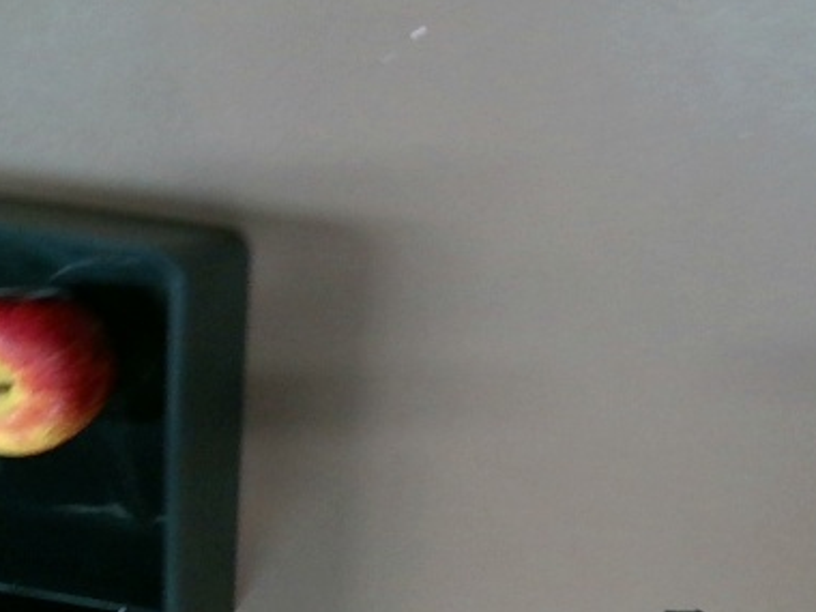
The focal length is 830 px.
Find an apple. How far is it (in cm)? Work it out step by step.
Pixel: (20, 370)
Edges: (21, 290), (21, 456)
Span in pixels = 456 - 290 = 166 px
Real span ~ 7.5 cm
Distance from the camera = focal length * real span / span in pixels = 830 * 7.5 / 166 = 37.5 cm
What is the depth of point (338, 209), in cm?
39.2
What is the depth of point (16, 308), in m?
0.364
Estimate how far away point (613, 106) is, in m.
0.368
